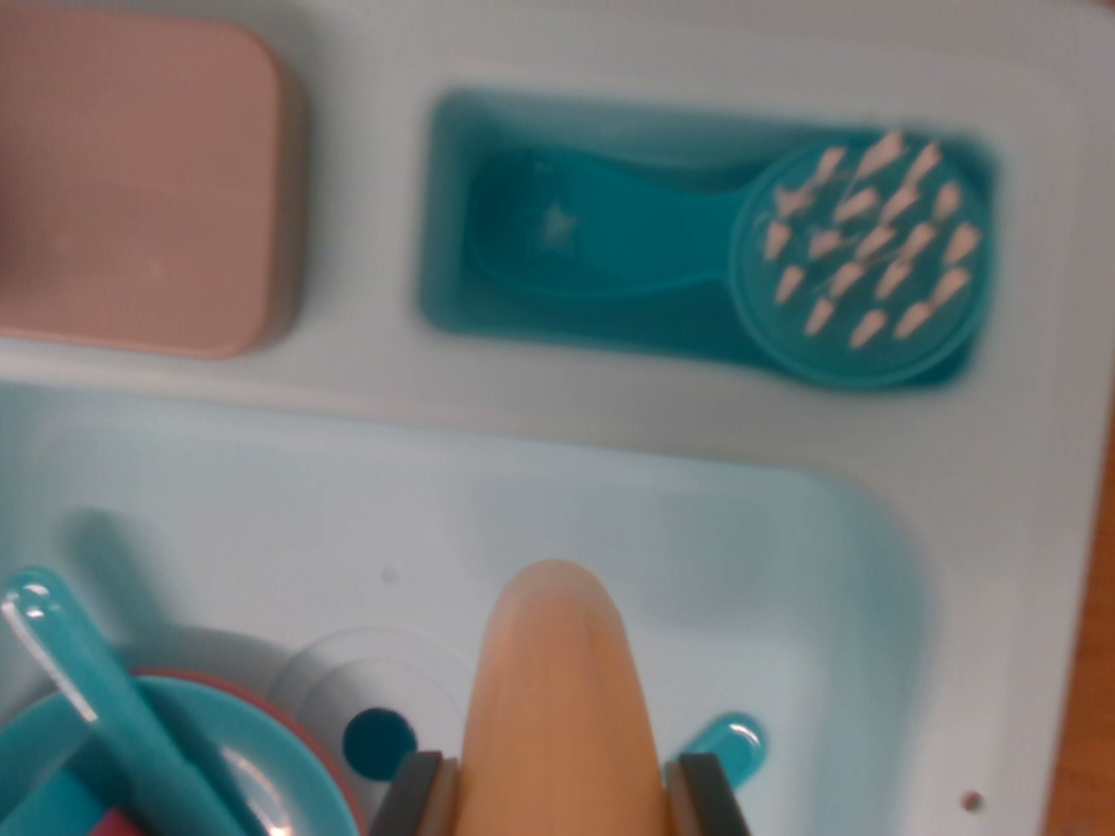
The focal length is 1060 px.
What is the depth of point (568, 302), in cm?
20.3
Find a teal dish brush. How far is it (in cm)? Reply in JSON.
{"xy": [849, 253], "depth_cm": 16.5}
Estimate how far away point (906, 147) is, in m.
0.17
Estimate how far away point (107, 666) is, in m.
0.23
